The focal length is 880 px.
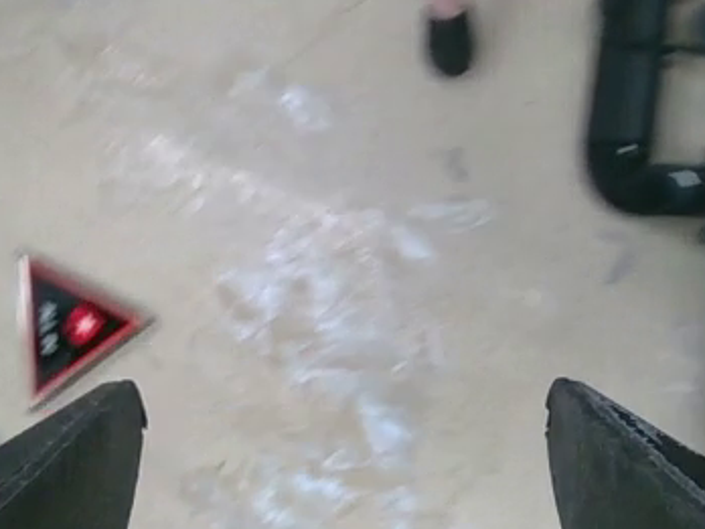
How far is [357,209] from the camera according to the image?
35.1cm

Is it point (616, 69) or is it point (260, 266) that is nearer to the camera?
point (616, 69)

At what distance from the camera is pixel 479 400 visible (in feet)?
1.096

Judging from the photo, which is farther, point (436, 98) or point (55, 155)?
point (55, 155)

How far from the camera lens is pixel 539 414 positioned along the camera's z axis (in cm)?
32.8

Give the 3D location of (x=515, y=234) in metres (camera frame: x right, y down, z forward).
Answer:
(0.062, -0.011, 0.335)

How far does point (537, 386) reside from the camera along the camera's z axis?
329 millimetres

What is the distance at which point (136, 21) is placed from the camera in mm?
381

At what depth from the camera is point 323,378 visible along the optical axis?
349 mm

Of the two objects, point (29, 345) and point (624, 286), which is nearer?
point (624, 286)

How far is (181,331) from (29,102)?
126mm

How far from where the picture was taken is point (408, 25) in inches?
13.83

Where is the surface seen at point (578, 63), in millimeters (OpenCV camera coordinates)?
(85, -75, 334)

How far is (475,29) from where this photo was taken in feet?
1.130

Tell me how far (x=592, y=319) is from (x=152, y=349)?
0.585 feet

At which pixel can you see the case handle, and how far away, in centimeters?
[633,37], 31.1 centimeters

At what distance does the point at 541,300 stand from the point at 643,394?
50 mm

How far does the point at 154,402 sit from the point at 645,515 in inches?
11.48
